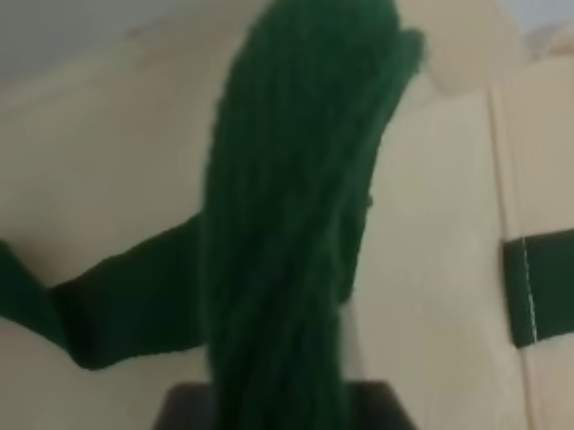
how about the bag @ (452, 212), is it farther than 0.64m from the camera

No.

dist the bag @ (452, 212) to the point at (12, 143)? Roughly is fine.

The vector from the bag @ (452, 212) to the point at (12, 143) has a length of 0.18m.

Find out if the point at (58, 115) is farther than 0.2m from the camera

Yes.

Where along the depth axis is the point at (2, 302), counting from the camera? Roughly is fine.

The distance from the camera to the point at (2, 302) is 0.46m.

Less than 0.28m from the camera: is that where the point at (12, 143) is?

No.

